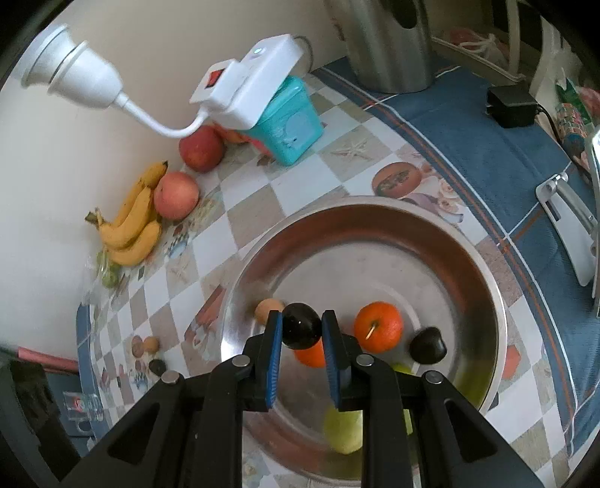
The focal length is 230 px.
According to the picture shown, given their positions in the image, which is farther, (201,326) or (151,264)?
(151,264)

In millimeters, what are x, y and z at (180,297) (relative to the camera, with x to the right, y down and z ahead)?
(-159, 53, 276)

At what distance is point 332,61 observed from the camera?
0.31 metres

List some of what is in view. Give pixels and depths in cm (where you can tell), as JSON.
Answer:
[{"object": "black adapter", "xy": [510, 107]}, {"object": "bowl", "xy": [375, 210], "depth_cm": 17.2}]

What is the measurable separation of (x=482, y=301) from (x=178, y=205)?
0.36 meters

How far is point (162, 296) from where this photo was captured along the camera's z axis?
0.965 ft

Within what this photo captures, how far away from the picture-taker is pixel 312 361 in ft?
0.52

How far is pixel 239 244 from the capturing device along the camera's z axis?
257mm

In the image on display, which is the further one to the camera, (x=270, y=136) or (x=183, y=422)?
(x=270, y=136)

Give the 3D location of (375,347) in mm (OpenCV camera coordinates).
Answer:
(53, 62, 146)

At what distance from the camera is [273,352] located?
8.7 cm

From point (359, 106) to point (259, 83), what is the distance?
15.1cm

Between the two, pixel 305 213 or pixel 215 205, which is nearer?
pixel 305 213

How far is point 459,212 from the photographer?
166 mm

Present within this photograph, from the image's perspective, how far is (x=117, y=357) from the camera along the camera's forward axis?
0.33m

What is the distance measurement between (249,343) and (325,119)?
0.28 meters

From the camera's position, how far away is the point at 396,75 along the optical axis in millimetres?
212

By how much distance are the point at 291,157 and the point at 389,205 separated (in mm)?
139
